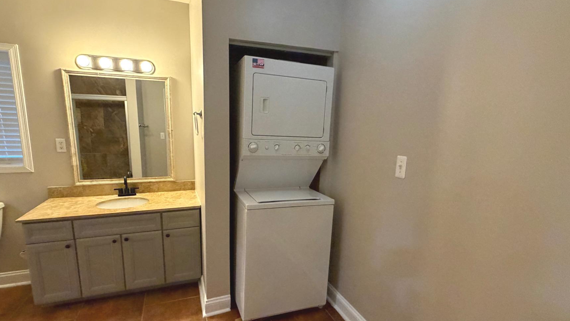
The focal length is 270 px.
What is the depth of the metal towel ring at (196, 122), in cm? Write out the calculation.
Edge pixels: (197, 111), (198, 134)
Physical span ~ 16.7 cm
Apparent span = sqrt((198 - 197)**2 + (134 - 111)**2) = 23 px
Distance = focal length * physical span / apparent span = 270 * 16.7 / 23 = 196.0 cm
